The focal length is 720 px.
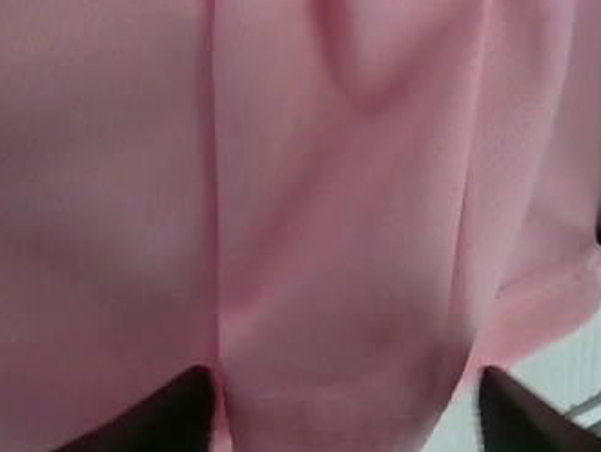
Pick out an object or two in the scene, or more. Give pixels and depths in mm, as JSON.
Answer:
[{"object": "pink cloth", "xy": [310, 121], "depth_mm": 135}]

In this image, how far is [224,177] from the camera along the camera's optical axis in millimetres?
134

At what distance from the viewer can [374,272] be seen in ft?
0.46

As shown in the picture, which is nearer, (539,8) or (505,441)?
(505,441)

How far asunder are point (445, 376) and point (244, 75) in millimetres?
73

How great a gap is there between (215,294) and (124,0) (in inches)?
2.30

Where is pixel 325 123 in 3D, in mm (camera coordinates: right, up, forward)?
(5, 19, 135)

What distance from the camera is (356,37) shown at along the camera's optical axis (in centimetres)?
12.8

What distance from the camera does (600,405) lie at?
0.760ft

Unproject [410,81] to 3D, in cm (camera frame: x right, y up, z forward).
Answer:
(2.0, 2.6, 13.2)

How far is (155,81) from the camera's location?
126mm

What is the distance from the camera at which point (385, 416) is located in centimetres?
14.8

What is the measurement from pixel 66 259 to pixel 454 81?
0.08m

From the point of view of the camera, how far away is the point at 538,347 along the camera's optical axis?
0.645 feet

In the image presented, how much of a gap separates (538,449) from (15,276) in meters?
0.10

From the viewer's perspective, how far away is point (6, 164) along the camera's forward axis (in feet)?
0.41

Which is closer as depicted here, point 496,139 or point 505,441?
point 505,441

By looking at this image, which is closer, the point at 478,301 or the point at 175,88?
the point at 175,88
